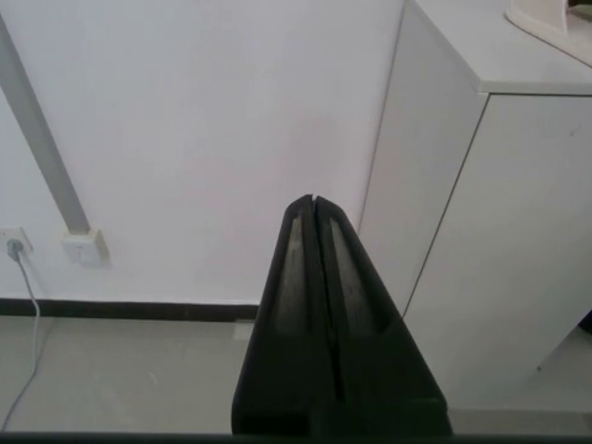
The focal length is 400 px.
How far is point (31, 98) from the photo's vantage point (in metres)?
0.570

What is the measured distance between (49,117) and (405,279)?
55.9 cm

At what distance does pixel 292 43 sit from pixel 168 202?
1.129ft

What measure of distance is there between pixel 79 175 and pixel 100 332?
42.2 centimetres

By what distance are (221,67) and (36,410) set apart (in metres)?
0.773

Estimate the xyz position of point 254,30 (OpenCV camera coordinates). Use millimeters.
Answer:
(-53, -246, 519)

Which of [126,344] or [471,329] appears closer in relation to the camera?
[471,329]

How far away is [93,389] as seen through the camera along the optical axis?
82.5 centimetres

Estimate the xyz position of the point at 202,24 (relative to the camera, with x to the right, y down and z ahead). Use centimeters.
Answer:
(-11.9, -25.2, 51.3)

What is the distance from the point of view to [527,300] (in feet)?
1.550

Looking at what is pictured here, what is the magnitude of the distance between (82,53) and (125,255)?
39.9cm

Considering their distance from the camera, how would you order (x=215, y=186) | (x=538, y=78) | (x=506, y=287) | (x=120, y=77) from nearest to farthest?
(x=538, y=78)
(x=506, y=287)
(x=120, y=77)
(x=215, y=186)

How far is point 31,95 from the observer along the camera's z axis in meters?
0.570

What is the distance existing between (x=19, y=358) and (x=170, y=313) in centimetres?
34.5

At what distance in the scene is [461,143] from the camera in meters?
0.327

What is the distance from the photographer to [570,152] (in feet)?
1.072

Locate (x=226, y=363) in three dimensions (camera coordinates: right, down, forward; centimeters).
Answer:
(-15.2, 30.7, 87.0)

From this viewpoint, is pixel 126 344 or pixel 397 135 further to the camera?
pixel 126 344

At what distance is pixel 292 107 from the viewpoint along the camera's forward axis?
589 mm

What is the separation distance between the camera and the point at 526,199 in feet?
1.177

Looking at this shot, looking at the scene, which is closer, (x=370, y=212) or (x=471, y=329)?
(x=471, y=329)

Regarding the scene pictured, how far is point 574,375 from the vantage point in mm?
760

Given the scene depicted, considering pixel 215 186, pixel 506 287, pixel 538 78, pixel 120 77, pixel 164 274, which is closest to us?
pixel 538 78
